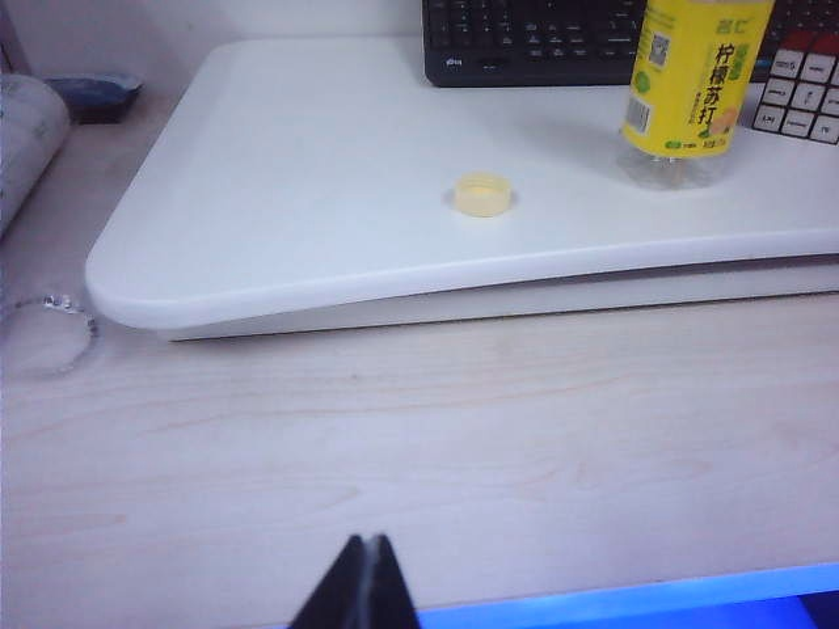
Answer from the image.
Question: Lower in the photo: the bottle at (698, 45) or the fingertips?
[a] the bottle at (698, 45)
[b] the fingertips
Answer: b

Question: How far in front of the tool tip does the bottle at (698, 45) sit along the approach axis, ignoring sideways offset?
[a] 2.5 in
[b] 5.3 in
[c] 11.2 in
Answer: c

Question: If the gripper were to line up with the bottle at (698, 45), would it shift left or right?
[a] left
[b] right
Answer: b

